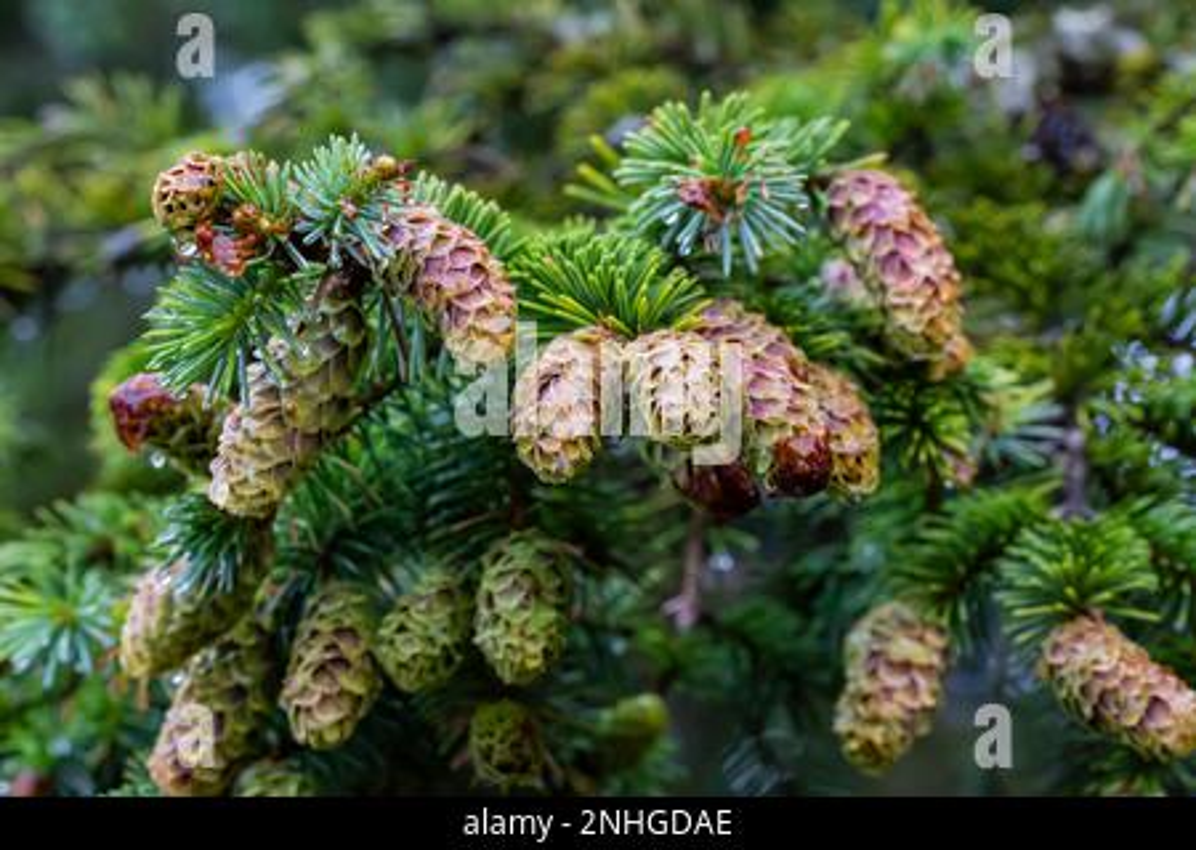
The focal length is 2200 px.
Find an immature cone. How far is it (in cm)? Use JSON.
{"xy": [291, 405], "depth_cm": 44.9}
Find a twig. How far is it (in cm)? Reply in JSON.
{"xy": [689, 575], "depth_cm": 55.8}
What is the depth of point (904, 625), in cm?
50.4
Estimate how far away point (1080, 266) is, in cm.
59.8
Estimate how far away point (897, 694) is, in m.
0.49
